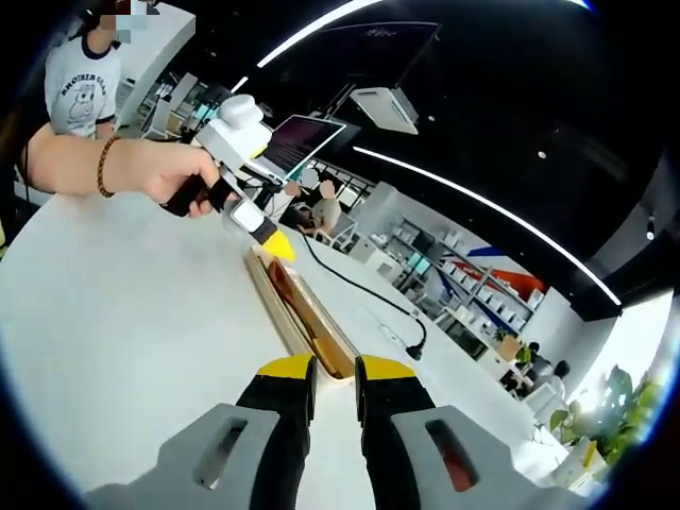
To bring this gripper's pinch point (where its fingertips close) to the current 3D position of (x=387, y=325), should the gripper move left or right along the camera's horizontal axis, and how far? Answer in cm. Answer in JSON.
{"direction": "right", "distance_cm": 10.2}

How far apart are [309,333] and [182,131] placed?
15.145ft

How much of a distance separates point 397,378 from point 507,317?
499.9 cm

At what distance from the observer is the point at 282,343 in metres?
0.21

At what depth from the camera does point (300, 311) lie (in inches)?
10.62

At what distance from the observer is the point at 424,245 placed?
3.82m

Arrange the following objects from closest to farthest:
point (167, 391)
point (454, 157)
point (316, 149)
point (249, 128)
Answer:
point (167, 391)
point (249, 128)
point (316, 149)
point (454, 157)

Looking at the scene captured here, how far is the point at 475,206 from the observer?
14.038ft

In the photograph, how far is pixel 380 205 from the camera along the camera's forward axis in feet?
18.55

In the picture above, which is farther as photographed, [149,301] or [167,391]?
[149,301]

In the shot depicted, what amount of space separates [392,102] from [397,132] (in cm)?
126.9

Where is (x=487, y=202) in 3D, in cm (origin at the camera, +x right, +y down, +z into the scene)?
(255.1, -89.0, 312.1)

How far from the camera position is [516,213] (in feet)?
9.02

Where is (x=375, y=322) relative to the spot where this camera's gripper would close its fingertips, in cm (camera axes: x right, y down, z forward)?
(7.1, 8.8, 33.0)

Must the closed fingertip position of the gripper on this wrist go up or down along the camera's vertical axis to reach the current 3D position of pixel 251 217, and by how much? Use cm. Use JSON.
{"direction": "up", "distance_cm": 9.4}

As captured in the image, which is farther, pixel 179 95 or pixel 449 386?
pixel 179 95

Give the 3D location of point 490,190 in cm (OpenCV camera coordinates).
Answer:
(272.7, -113.9, 319.7)

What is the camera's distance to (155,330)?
11.8cm

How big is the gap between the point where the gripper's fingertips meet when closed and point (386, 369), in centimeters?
3.6

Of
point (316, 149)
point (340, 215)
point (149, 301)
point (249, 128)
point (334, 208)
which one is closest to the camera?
point (149, 301)

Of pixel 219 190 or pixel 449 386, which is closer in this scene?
pixel 219 190

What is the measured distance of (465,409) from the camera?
0.977ft

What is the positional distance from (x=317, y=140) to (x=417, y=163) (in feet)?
13.83

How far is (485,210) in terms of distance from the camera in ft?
13.57

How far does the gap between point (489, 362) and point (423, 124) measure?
3500 mm

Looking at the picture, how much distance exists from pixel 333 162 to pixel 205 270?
5914 millimetres

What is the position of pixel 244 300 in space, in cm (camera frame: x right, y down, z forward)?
(-10.5, 5.2, 23.8)
